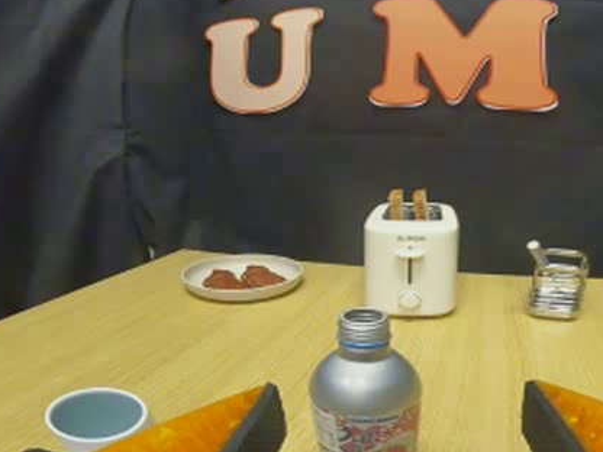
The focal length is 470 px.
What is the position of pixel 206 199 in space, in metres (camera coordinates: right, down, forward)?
(-0.247, -0.077, 1.187)

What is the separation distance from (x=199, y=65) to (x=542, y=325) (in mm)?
1035

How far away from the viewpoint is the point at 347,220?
3.348 ft

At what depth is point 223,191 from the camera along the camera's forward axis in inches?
45.55

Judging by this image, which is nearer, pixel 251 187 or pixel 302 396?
pixel 302 396

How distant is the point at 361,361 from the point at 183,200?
101.6cm

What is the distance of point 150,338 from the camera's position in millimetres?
651

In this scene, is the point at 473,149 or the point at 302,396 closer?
the point at 302,396

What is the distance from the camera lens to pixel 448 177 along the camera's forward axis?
0.897 metres

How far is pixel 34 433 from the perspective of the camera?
14.60 inches

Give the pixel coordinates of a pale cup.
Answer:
[97, 416]

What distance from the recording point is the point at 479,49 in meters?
0.811

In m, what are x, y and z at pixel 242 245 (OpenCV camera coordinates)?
(-0.148, 0.056, 1.164)

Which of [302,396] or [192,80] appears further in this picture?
[192,80]

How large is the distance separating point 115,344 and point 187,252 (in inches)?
22.36

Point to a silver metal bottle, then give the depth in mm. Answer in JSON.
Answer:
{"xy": [366, 406], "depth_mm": 261}

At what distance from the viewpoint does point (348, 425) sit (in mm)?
266

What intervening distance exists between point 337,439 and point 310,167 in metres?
0.817

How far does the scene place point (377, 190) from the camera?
0.973 m
